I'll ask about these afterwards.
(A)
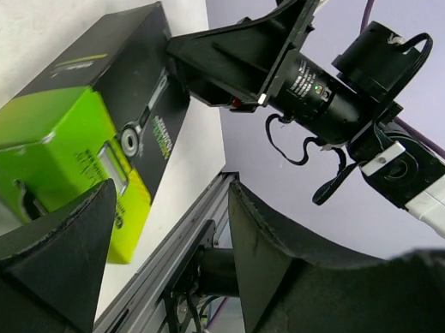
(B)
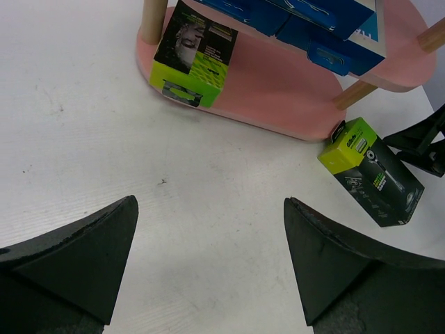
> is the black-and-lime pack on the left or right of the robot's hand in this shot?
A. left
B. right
B. right
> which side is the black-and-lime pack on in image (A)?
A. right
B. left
B. left
